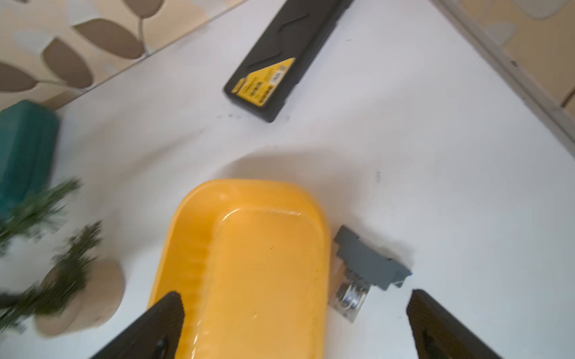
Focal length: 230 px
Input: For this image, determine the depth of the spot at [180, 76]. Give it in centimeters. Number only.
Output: 40.3
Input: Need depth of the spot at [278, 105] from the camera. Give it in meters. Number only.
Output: 0.306
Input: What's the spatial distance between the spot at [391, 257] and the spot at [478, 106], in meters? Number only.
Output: 0.192
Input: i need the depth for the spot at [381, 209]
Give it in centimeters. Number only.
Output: 24.8
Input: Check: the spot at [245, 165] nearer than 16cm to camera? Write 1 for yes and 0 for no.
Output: 0
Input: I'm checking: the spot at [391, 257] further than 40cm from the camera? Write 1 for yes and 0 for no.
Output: 0
